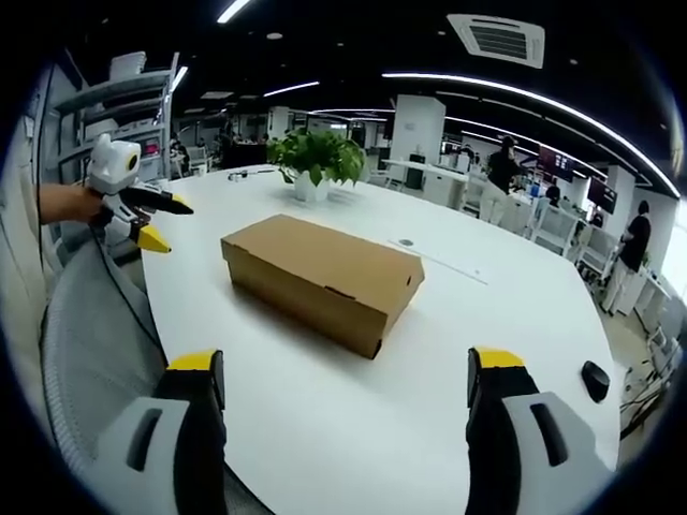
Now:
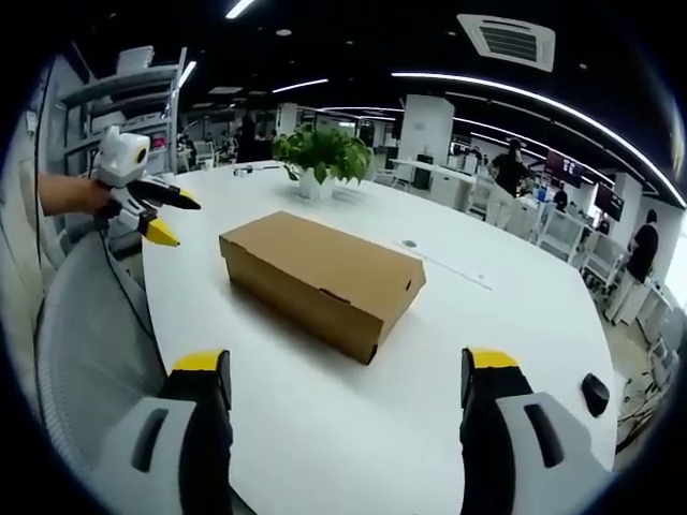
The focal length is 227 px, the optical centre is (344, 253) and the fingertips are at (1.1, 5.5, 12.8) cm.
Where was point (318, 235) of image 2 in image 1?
[317, 236]
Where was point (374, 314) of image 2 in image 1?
[379, 309]
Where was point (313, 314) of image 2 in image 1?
[319, 312]
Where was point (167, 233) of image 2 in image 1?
[159, 239]
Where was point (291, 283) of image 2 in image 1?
[294, 283]
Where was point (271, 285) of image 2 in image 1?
[274, 286]
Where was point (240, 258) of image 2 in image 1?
[243, 260]
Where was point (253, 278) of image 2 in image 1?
[256, 279]
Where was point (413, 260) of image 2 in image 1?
[412, 257]
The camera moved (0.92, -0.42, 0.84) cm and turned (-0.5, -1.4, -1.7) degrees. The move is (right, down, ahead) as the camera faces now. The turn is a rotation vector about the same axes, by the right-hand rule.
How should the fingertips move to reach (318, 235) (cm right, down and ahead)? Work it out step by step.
In image 1: (317, 236)
Lens distortion: small
Corrected for the turn = (317, 236) rotated by (0.5, 1.4, 1.7) degrees = (323, 233)
Shift in x = 323 - 318 = 5 px, too small to triangulate
Depth by eye: about 37.3 cm
Right of the camera = (x - centre x) * depth / focal length = (318 - 344) * 37.3 / 227 = -4.3 cm
Down from the camera = (y - centre y) * depth / focal length = (235 - 253) * 37.3 / 227 = -3.0 cm
Offset = (right, down, depth) - fingertips = (-4.3, -3.0, 37.3) - (1.1, 5.5, 12.8) = (-5.4, -8.5, 24.5) cm
Is that point where the fingertips would close? no
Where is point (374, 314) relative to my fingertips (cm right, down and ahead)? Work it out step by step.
In image 1: (379, 309)
Lens distortion: small
Corrected for the turn = (379, 309) rotated by (0.5, 1.4, 1.7) degrees = (383, 308)
Shift in x = 383 - 374 = 9 px, too small to triangulate
Depth by eye: about 22.6 cm
Right of the camera: about 3.1 cm
Down from the camera: about 6.3 cm
Offset = (right, down, depth) - fingertips = (3.1, 6.3, 22.6) - (1.1, 5.5, 12.8) = (2.0, 0.8, 9.8) cm
Is that point where the fingertips would close? no
